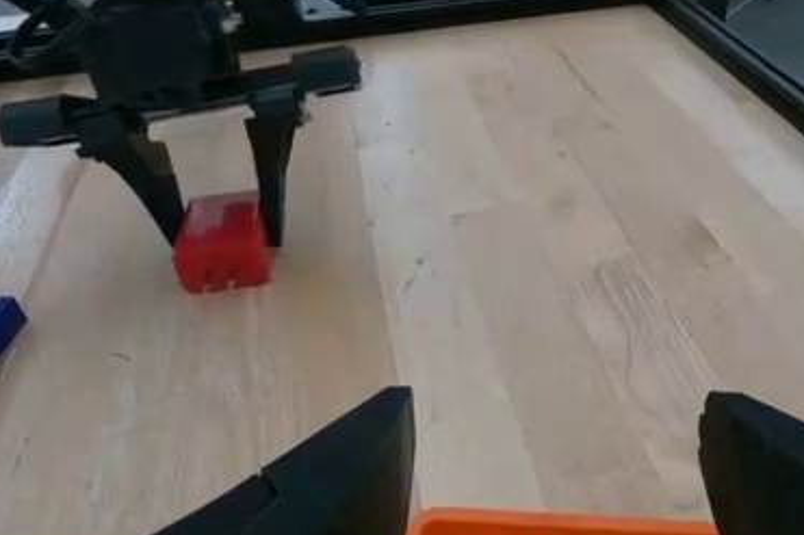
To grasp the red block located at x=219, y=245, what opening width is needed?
My estimate is 0.046 m.
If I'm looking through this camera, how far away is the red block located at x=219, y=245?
It's 0.365 m away.
